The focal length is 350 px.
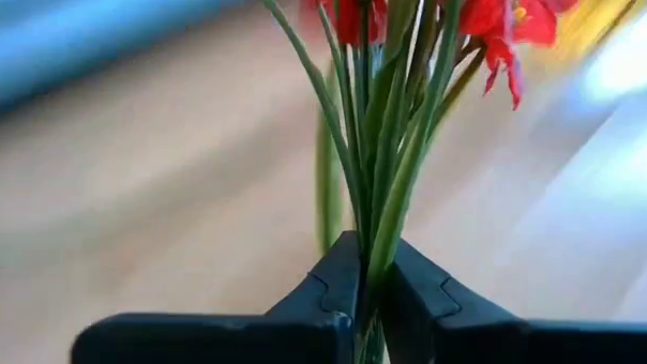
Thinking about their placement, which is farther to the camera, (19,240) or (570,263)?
(570,263)

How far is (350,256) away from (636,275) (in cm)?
29.1

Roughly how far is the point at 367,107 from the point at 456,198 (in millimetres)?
189

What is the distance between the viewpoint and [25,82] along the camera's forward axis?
23.7 centimetres

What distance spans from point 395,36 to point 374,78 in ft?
0.038

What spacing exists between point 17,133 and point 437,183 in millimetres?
297

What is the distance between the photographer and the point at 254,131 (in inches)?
10.15

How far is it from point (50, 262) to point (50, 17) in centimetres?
16.4

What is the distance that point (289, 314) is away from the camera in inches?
2.31

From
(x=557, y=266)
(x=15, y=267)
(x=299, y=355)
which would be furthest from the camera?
(x=557, y=266)

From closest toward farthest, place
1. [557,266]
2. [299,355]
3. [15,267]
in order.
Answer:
[299,355], [15,267], [557,266]

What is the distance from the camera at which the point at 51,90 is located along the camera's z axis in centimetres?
24.6

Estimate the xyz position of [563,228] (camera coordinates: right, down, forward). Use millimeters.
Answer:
(184, 36, 262)

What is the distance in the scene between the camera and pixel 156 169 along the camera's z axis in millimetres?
237

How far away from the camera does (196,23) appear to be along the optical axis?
0.934 feet

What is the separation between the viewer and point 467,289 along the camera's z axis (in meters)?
0.067

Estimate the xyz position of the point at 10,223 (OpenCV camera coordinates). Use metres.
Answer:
(-0.194, 0.026, 0.213)

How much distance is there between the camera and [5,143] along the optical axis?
231 millimetres

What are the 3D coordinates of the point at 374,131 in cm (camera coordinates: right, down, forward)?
(1.4, -1.4, 9.4)

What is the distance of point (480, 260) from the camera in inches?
9.59

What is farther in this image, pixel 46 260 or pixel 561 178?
pixel 561 178

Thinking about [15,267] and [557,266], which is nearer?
[15,267]

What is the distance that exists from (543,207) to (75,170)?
0.340 m
